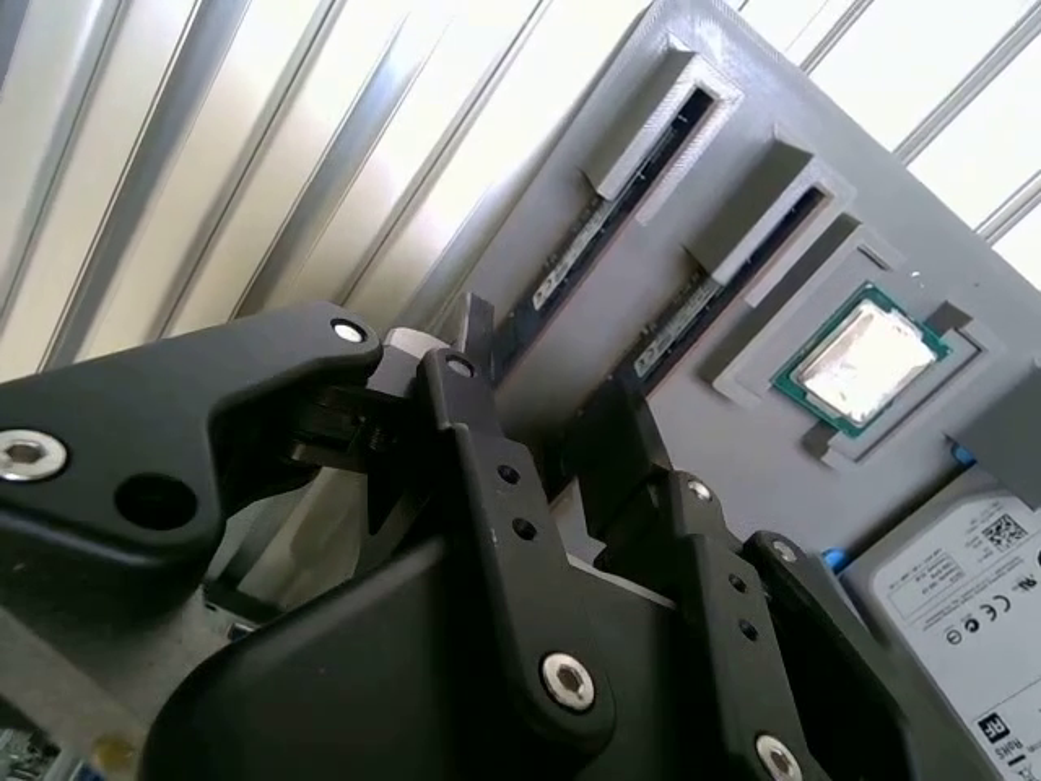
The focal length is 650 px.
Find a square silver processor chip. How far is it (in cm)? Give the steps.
Location: (872, 357)
Endpoints: (824, 405), (910, 320)
Size in the image = √((910 − 824)² + (405 − 320)²) = 121 px
Physical size ≈ 3.2 cm
Distance = focal length × physical size ÷ size in the image = 650 × 3.2 ÷ 121 = 17.2 cm
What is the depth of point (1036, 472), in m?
0.18
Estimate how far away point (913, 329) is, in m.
0.18
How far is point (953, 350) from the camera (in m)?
0.18
